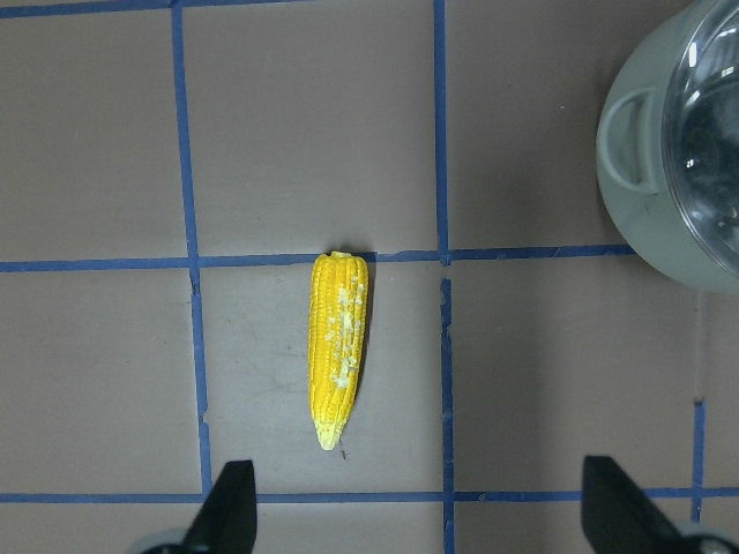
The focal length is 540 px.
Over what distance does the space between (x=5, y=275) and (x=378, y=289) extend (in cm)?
36.2

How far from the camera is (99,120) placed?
49.9 cm

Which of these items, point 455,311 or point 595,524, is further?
point 455,311

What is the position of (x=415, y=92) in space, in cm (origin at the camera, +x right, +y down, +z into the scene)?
(3.9, -16.9, 48.6)

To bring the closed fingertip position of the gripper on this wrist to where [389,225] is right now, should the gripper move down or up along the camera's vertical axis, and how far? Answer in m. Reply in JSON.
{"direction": "up", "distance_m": 0.107}

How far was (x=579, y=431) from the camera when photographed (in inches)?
20.21

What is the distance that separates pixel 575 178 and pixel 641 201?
3.32 inches

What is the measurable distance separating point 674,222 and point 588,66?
174mm

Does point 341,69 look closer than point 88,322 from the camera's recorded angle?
Yes

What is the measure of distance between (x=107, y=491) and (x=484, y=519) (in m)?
0.377

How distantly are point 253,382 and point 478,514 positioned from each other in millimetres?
256

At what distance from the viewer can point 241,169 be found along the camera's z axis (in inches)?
19.65

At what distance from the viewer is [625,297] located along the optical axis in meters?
0.498

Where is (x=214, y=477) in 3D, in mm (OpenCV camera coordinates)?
(-157, 197, 532)

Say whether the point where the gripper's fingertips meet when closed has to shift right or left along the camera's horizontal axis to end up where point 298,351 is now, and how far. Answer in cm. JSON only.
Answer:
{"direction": "left", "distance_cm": 8.4}

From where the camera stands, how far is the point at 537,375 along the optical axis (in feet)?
1.671

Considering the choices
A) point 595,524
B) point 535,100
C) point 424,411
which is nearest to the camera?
point 595,524

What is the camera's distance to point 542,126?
485mm

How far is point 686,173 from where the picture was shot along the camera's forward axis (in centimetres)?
36.8

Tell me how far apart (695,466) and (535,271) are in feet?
0.808

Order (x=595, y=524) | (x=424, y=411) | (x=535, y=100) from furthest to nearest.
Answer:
(x=424, y=411), (x=535, y=100), (x=595, y=524)

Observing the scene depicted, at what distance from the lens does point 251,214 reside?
0.503m

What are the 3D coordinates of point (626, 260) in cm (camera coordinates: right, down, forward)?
(23.4, -1.7, 49.5)

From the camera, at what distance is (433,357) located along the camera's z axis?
1.677 feet

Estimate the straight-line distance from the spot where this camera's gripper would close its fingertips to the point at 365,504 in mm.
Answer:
405

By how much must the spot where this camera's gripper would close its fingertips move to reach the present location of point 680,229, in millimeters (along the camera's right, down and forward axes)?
(215, -94, 234)

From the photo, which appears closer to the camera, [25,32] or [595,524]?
[595,524]
